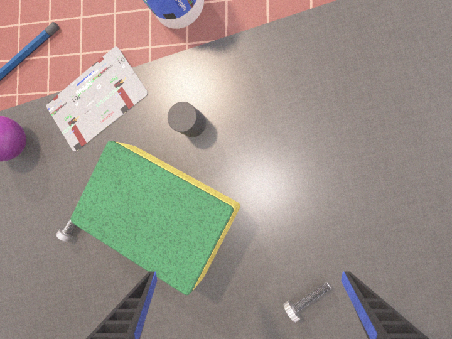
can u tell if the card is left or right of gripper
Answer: left
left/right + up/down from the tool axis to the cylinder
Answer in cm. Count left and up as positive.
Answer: +4.0, +5.0
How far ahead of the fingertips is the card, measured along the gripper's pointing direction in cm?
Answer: 15.7
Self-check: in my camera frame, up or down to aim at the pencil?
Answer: up
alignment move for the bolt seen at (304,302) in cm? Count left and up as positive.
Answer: -4.6, -7.1
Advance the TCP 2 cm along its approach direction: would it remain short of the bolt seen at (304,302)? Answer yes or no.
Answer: Yes.
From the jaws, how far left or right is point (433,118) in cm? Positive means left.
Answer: -13.5
